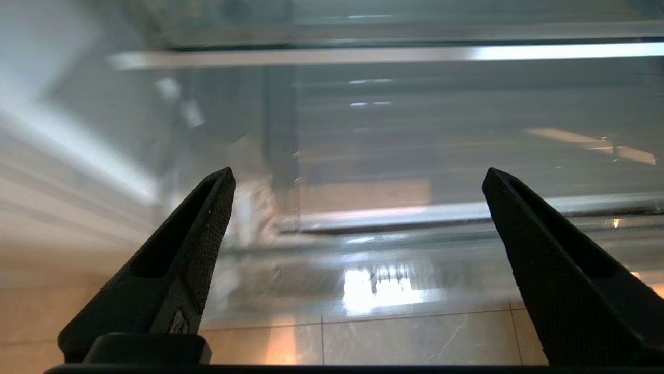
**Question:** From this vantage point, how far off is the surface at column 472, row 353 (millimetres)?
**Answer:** 1015 millimetres

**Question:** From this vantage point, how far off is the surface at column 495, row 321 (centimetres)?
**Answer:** 104.6 centimetres

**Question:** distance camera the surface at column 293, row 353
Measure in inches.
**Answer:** 39.2 inches

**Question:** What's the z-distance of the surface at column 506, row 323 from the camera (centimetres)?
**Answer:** 104.5 centimetres

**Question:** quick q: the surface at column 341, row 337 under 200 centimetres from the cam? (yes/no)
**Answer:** Yes

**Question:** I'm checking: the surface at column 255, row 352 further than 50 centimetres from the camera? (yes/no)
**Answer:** Yes

